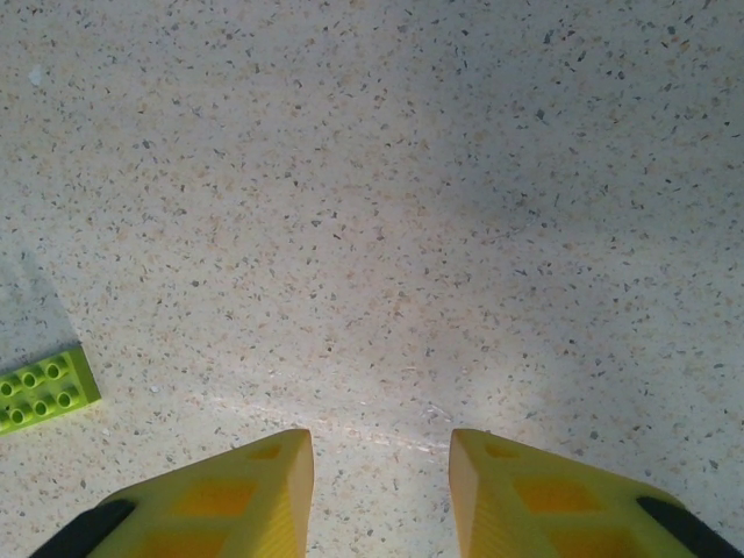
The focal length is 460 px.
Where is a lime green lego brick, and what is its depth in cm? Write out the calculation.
Pixel: (55, 386)
Edges: (32, 364), (51, 418)
Apparent span = sqrt((51 - 32)^2 + (418 - 364)^2) = 57 px
Actual span ≈ 3.1 cm
Depth = focal length * actual span / apparent span = 460 * 3.1 / 57 = 25.0 cm
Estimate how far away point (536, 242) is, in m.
0.200
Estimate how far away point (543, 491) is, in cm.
7.1
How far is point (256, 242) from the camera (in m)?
0.223
